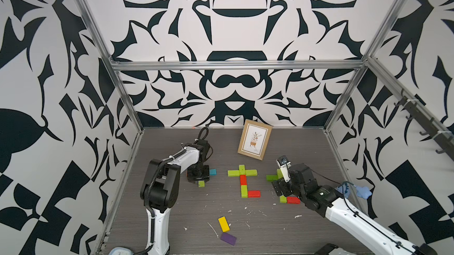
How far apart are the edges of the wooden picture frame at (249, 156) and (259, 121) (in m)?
0.20
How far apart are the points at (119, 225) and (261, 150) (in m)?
0.76
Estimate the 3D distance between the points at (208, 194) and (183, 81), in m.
0.59
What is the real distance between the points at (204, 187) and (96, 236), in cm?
51.2
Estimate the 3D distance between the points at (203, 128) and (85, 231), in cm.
64.0
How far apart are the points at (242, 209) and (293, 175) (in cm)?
36.9
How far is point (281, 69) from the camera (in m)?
0.98
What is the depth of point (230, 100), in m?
1.12
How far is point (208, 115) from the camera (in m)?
1.20
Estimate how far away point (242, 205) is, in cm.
92.2
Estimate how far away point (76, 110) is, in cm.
75.0
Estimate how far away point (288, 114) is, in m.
1.21
